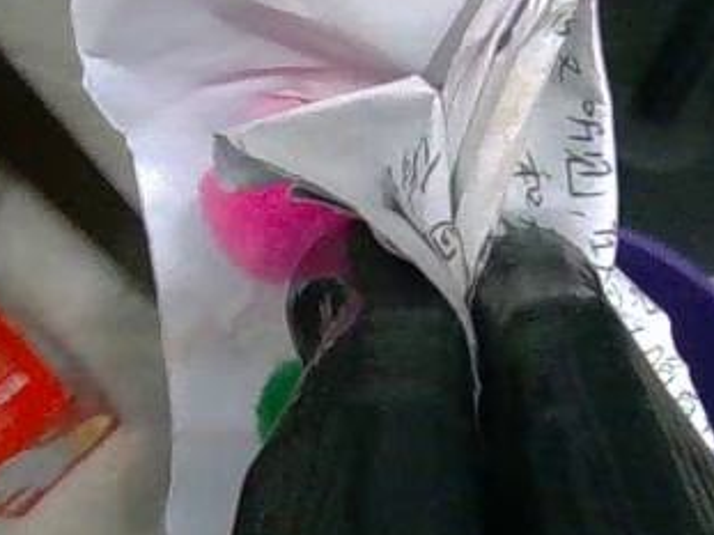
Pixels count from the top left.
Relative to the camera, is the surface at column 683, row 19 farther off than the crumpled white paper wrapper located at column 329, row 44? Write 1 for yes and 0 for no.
1
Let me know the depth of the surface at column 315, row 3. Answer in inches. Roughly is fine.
4
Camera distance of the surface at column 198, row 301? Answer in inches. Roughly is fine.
5
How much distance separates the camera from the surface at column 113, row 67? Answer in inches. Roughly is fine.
4
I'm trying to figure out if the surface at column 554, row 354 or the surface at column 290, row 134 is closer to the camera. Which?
surface at column 554, row 354
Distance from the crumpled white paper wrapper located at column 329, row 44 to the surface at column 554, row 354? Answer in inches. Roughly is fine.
2
